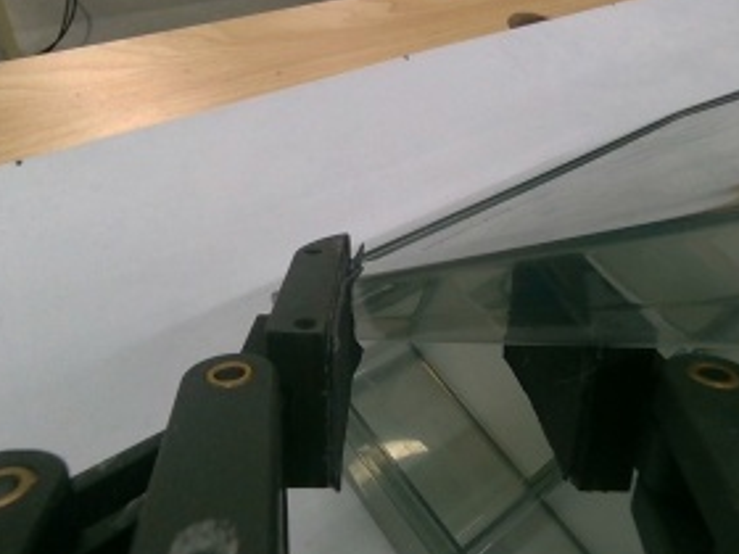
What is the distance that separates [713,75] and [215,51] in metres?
0.317

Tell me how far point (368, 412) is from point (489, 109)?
189 millimetres

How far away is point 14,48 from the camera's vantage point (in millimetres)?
1293

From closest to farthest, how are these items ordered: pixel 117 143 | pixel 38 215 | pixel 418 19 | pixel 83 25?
pixel 38 215 < pixel 117 143 < pixel 418 19 < pixel 83 25

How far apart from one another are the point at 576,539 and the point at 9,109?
0.985 ft

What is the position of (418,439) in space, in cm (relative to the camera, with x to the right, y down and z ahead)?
(1.6, 5.1, 18.1)

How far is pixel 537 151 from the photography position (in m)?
0.287

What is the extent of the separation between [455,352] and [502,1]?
1.126 ft

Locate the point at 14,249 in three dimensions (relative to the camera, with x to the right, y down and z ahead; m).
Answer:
(-0.124, -0.010, 0.200)

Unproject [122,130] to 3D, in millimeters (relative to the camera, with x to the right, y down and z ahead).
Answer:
(-119, -71, 277)

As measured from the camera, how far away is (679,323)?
0.198 ft

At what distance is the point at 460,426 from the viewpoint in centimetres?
18.5

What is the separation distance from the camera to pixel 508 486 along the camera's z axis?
0.574ft

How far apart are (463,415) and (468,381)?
0.038ft

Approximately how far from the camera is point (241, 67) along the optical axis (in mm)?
325

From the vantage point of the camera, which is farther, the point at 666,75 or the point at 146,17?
the point at 146,17

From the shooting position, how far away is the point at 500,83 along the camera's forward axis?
321 millimetres

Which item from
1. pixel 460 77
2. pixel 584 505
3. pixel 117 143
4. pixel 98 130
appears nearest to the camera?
pixel 584 505

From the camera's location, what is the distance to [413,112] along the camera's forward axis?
0.290 meters

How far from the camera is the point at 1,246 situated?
199 mm

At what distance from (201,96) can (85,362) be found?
0.175 m

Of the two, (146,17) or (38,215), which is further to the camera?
(146,17)

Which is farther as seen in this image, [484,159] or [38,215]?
[484,159]
